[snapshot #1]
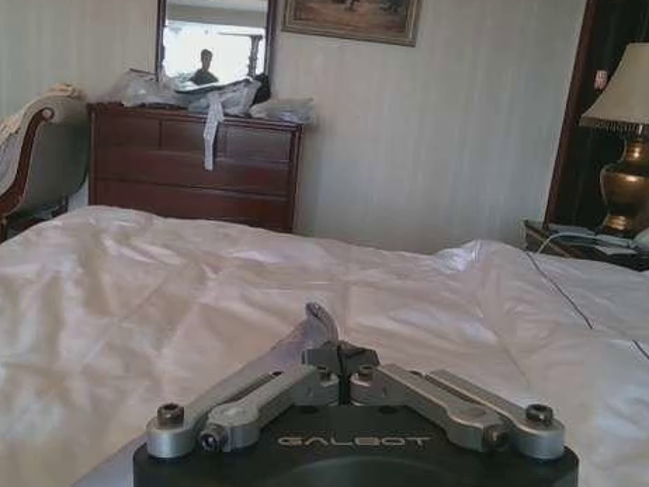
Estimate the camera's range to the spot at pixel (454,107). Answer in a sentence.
The spot at pixel (454,107) is at a depth of 3.41 metres.
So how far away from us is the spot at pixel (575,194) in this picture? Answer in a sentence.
Relative to the camera, the spot at pixel (575,194) sits at a depth of 3.37 metres.
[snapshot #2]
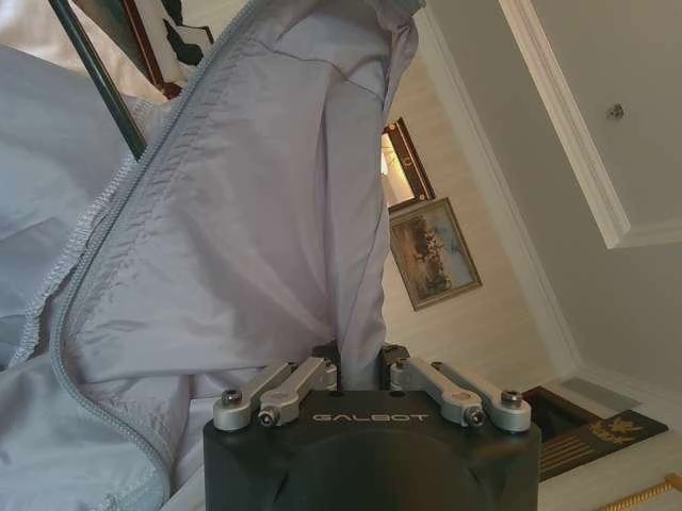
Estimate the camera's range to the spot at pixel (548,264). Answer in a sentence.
In this image, the depth of the spot at pixel (548,264) is roughly 3.42 metres.
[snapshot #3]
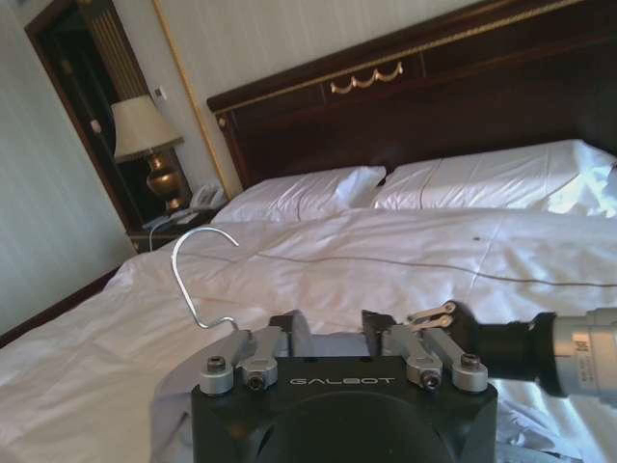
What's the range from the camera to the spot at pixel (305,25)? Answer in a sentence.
In this image, the depth of the spot at pixel (305,25) is roughly 1.74 metres.
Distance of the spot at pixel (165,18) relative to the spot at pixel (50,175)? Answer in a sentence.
The direct distance between the spot at pixel (50,175) and the spot at pixel (165,18) works out to 1.78 metres.
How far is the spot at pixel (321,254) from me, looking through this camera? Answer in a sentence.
Relative to the camera, the spot at pixel (321,254) sits at a depth of 1.08 metres.
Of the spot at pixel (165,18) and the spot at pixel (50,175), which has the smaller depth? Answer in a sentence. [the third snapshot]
Measured from the camera, the closer of the spot at pixel (165,18) and the spot at pixel (50,175) is the spot at pixel (165,18).
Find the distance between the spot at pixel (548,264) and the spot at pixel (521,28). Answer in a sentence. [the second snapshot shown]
The vector from the spot at pixel (548,264) to the spot at pixel (521,28) has a length of 1.80 metres.
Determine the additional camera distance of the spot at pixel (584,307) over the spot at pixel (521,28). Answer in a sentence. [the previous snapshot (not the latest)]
The extra depth of the spot at pixel (584,307) over the spot at pixel (521,28) is 0.49 metres.
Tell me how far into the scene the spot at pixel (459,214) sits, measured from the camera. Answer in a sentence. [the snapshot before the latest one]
The distance between the camera and the spot at pixel (459,214) comes out to 3.61 metres.
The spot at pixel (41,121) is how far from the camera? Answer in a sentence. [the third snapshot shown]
The spot at pixel (41,121) sits 3.06 metres from the camera.
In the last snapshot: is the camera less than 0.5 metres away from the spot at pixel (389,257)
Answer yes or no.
no
